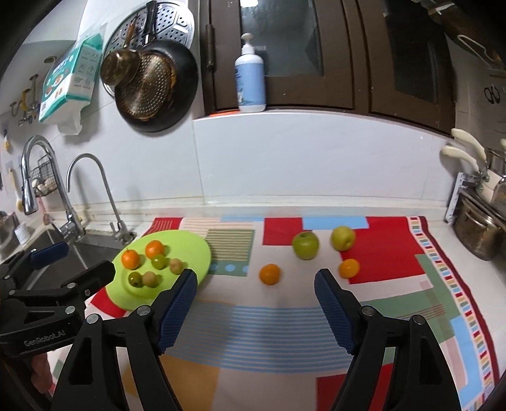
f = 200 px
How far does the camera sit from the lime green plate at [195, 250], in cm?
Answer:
About 36 centimeters.
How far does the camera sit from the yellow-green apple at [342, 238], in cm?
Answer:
About 33 centimeters.
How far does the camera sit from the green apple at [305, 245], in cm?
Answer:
About 32 centimeters.
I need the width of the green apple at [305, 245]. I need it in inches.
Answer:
About 2 inches.
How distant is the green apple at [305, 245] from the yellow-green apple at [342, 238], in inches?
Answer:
About 3 inches.
